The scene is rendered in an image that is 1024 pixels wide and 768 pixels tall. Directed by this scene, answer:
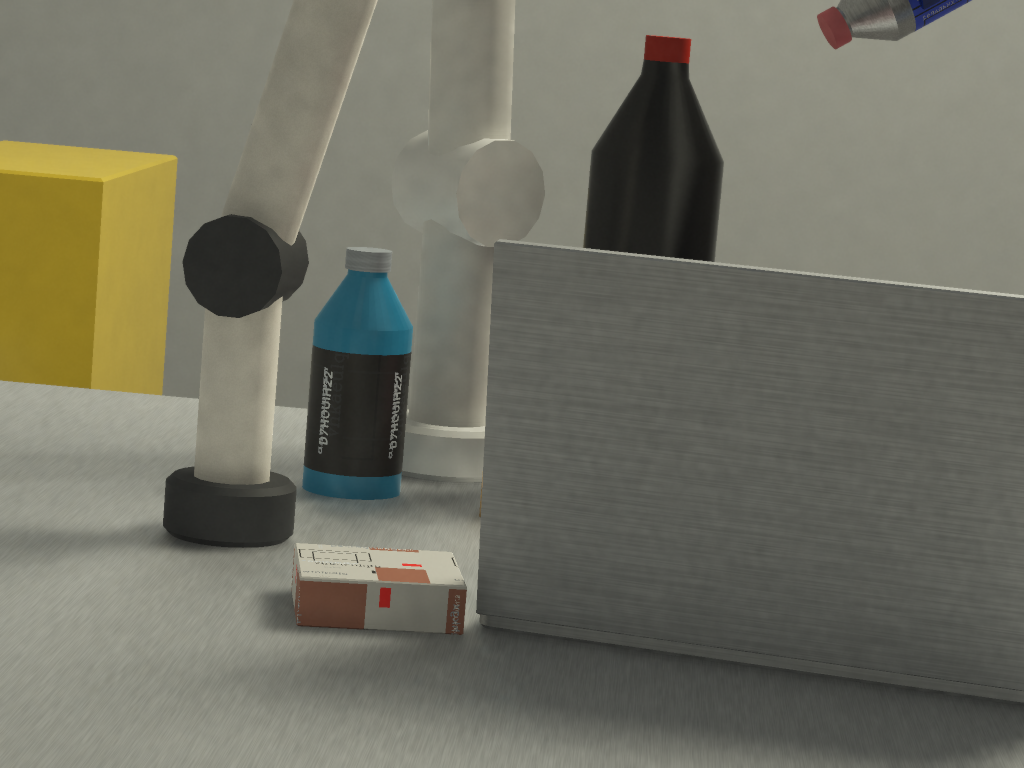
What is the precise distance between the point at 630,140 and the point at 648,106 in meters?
0.026

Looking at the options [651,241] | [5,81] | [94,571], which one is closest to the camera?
[94,571]

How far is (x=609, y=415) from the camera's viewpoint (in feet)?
4.501

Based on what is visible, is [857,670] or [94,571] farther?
[94,571]

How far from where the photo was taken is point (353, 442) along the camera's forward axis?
173.6 cm

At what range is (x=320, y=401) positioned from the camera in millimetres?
1742

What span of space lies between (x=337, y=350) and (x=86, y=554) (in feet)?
0.900

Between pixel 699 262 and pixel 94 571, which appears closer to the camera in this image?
pixel 699 262

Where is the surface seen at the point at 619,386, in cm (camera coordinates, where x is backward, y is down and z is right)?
(-136.6, 0.1, 5.5)

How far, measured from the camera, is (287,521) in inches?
62.45

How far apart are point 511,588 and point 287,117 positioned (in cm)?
31.7

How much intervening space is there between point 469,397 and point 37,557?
424mm

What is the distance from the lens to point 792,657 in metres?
1.379

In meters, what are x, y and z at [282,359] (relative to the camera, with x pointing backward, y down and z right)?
(-5.154, -0.047, -0.439)

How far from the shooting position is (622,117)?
5.773 feet

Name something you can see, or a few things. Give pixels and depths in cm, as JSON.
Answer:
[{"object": "bottle", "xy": [359, 385], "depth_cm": 173.1}, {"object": "box", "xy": [378, 589], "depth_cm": 139.5}]

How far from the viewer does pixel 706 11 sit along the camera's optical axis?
499.5 cm

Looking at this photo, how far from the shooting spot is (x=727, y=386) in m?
1.352
